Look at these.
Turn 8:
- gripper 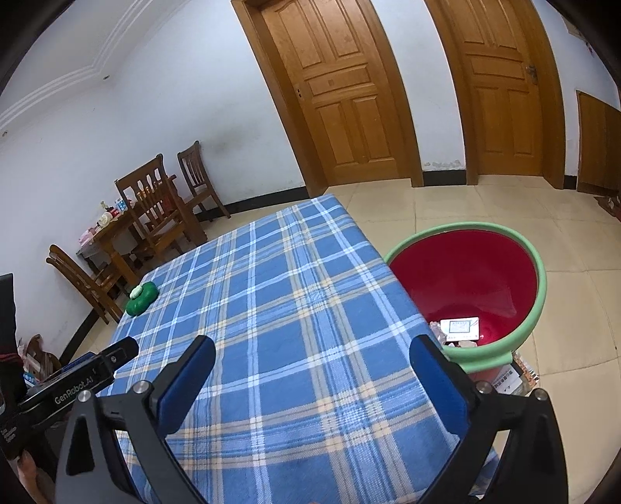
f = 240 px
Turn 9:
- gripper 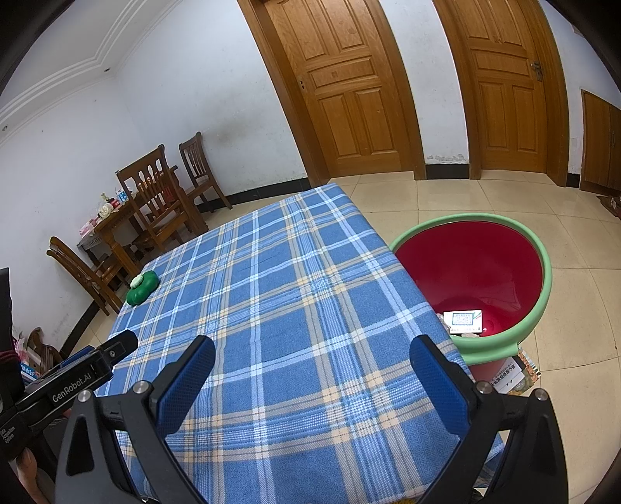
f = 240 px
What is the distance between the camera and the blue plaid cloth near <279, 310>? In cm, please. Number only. 27.1
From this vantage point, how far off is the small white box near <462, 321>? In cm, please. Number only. 41.5
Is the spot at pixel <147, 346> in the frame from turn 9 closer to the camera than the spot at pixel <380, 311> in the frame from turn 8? No.
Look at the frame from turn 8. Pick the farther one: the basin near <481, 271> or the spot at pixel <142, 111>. spot at pixel <142, 111>
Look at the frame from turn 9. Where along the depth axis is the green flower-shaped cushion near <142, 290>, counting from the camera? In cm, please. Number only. 40.3
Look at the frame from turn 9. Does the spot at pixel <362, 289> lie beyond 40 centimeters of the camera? No.
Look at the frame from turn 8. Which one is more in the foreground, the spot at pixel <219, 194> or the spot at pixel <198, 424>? spot at pixel <198, 424>
